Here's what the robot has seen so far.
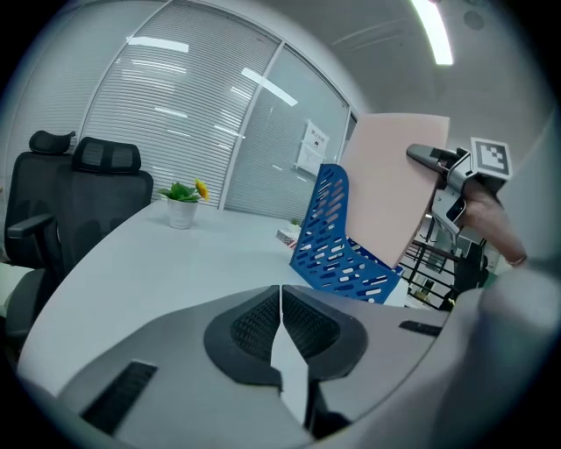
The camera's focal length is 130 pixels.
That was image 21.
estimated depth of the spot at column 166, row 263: 211 mm
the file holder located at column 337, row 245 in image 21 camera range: 260 mm
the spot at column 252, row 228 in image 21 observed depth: 629 mm
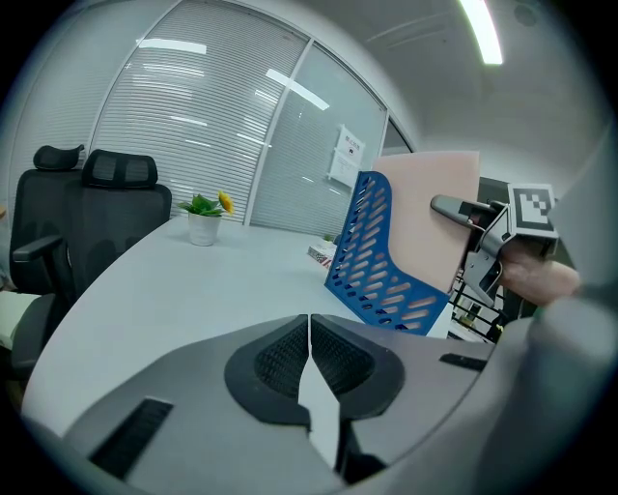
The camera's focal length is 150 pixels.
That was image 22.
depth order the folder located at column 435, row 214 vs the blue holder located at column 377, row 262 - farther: the blue holder
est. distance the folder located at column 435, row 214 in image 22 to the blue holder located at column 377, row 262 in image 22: 131 mm
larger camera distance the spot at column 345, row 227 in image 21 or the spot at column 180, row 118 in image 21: the spot at column 180, row 118 in image 21
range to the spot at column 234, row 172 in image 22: 727 mm
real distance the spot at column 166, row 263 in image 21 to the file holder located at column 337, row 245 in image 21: 352 mm
